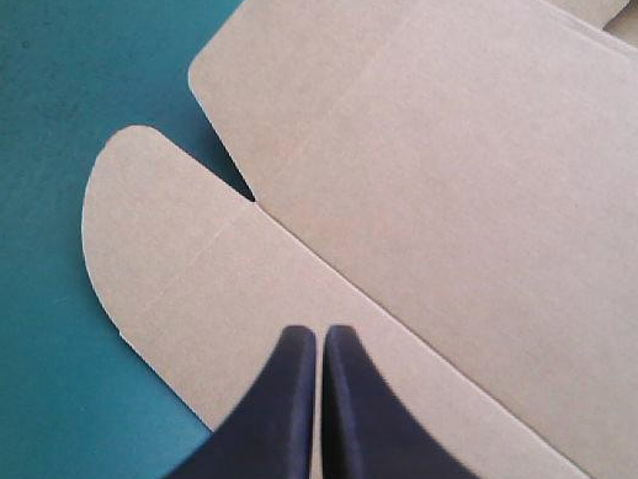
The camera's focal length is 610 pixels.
**What distance separates the flat lid at column 473, row 189 from the camera? Measure in millimetres. A rough figure will do. Reply in plain English.**
Roughly 301mm from the viewpoint.

**What distance separates the point at column 519, row 222 from the camera? Measure in millimetres. A rough figure will do. Reply in plain English.**
Roughly 293mm from the viewpoint.

**What distance separates the point at column 292, row 458 from the camera? Measure in millimetres. A rough figure will do. Reply in plain English.**
Roughly 76mm from the viewpoint.

**What distance separates the point at column 143, row 418 from the camera? Measure in millimetres. A rough figure will do. Reply in plain English.**
Roughly 299mm from the viewpoint.

**What distance separates the point at column 217, row 80 from the camera? Measure in millimetres. A rough figure will do. Reply in plain English.**
Roughly 351mm from the viewpoint.

**What distance separates the point at column 600, row 285 from the camera? Measure in millimetres. A rough figure will do. Reply in plain English.**
Roughly 280mm from the viewpoint.

**So which is further, the point at column 69, row 11 or the point at column 632, row 296? Reply in plain English.**
The point at column 69, row 11 is the farther one.

